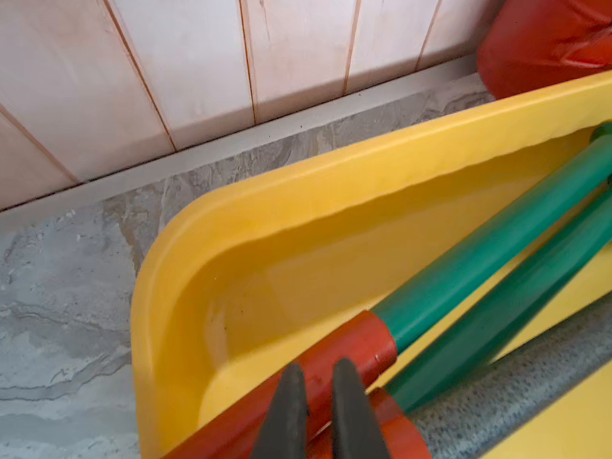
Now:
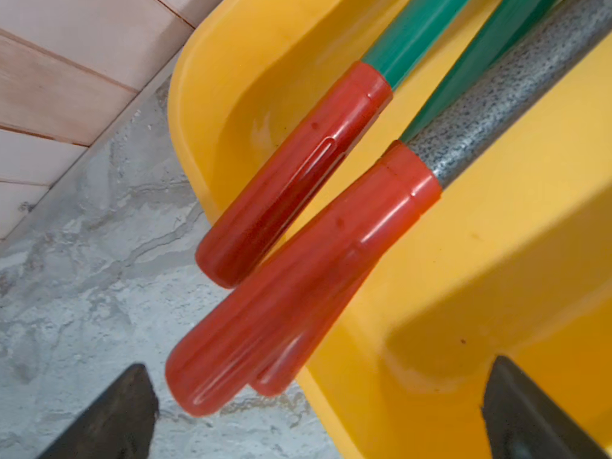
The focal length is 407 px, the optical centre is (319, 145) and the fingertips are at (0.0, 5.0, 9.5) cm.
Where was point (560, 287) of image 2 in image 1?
out of view
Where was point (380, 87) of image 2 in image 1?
[388, 351]
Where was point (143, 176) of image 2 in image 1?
[40, 294]
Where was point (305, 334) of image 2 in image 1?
out of view
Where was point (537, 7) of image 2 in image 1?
[513, 322]
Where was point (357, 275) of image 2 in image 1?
out of view
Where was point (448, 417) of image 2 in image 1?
out of view
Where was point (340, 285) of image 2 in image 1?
out of view
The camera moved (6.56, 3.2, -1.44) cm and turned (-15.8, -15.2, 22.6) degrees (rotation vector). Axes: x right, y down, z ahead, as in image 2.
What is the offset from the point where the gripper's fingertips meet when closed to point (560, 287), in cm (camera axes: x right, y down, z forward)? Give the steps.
Same point in image 1: out of view, so can't triangulate
Estimated depth ≈ 21.1 cm
Right of the camera ≈ 12.5 cm
Down from the camera ≈ 6.9 cm
From the fingertips = (right, down, depth) - fingertips = (12.5, 6.9, 21.1) - (0.0, 5.0, 9.5) = (12.5, 1.9, 11.6) cm
Between the fingers? no
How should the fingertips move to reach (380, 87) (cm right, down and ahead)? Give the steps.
Same point in image 1: (388, 351)
Lens distortion: small
Without the rotation = (388, 351) rotated by (15.8, 15.2, -22.6) degrees = (550, 177)
Disparity in x = 550 - 380 = 170 px
Pixels from centre = 550 - 319 = 231 px
Depth = (focal length × move right - pixels from centre × move ahead) / disparity = (407 × 6.56 - 231 × (-1.44)) / 170 = (2669.92 - (-332.64)) / 170 = 3002.56 / 170 = 17.7 cm
Right of the camera = (x - centre x) × depth / focal length = (380 - 319) × 17.7 / 407 = 2.7 cm
Down from the camera = (y - centre y) × depth / focal length = (87 - 145) × 17.7 / 407 = -2.5 cm
From the fingertips = (right, down, depth) - fingertips = (2.7, -2.5, 17.7) - (0.0, 5.0, 9.5) = (2.7, -7.5, 8.2) cm
Between the fingers? no
